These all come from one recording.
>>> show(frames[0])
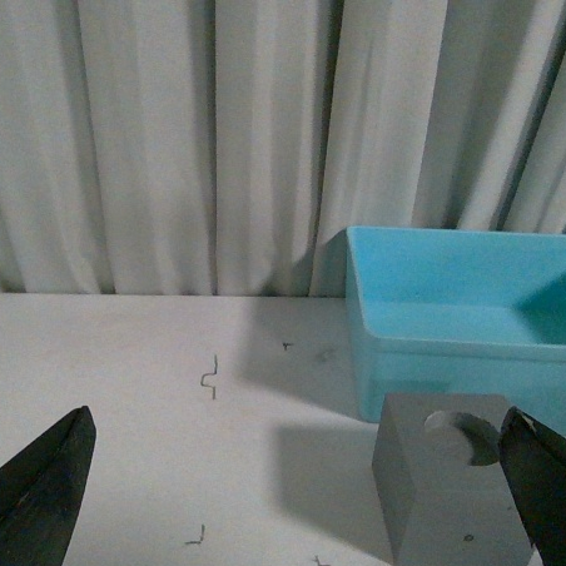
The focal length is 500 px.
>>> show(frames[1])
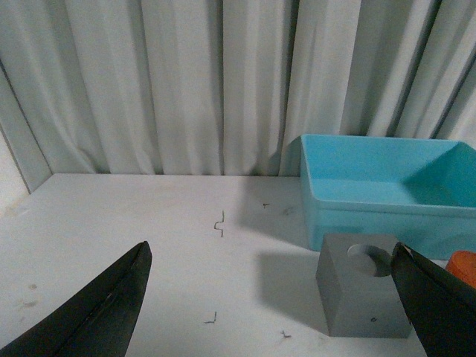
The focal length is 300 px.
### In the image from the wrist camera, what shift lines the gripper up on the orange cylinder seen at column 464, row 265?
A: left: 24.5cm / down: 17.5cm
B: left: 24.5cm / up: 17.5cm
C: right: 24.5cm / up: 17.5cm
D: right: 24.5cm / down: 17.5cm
D

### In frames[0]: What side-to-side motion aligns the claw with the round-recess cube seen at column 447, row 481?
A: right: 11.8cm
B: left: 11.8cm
A

